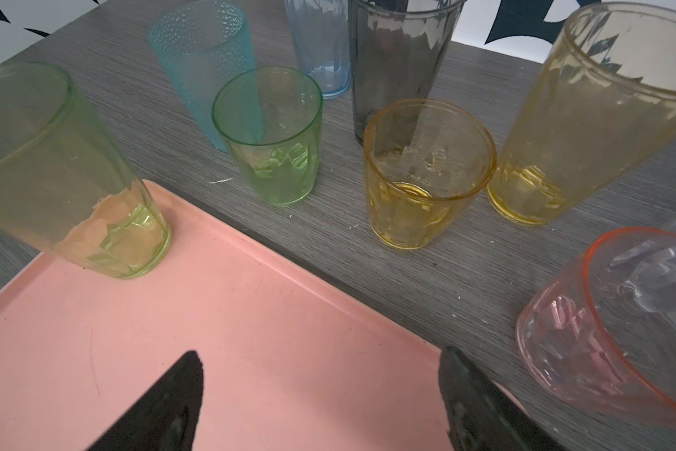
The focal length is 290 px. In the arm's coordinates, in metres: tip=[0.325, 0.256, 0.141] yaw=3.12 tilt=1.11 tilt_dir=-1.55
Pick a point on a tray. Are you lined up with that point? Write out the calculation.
Tray: at (320, 378)
Spot straight below the gripper: (333, 394)
Gap right in the picture ≈ -0.008 m
Gap up in the picture ≈ 0.008 m
Picture right, in the arm's axes = (cos(yaw), sin(yaw)) = (cos(3.12), sin(3.12)) = (-1.000, 0.022)
Picture up, in the arm's axes = (-sin(yaw), cos(yaw)) = (-0.022, -1.000)
Move = gap right × picture right + gap up × picture up = -0.008 × (-1.000, 0.022) + 0.008 × (-0.022, -1.000) = (0.008, -0.008) m
Target = tip + move = (0.325, 0.256) + (0.008, -0.008) = (0.333, 0.248) m
Distance to move = √(0.008² + (-0.008)²) = 0.011 m
Lined up (within 0.02 m)? 0.011 < 0.02, so yes
